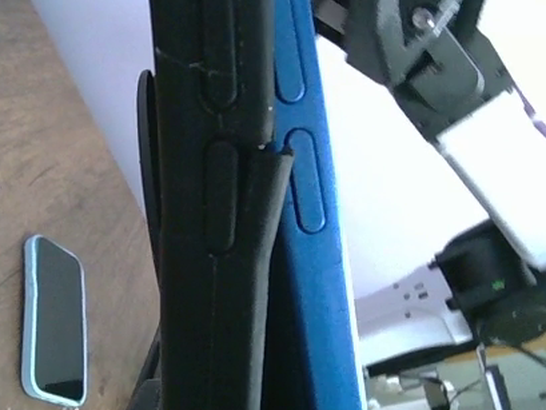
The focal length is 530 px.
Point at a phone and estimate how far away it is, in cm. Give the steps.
Pixel: (55, 307)
Edge pixels: (54, 243), (54, 402)
Apparent span = 402 − 243 = 159 px
Actual span ≈ 15.0 cm
Depth = focal length × actual span / apparent span = 530 × 15.0 / 159 = 50.0 cm
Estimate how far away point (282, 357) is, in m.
0.07
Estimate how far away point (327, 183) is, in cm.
6.7
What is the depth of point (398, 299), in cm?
49.0
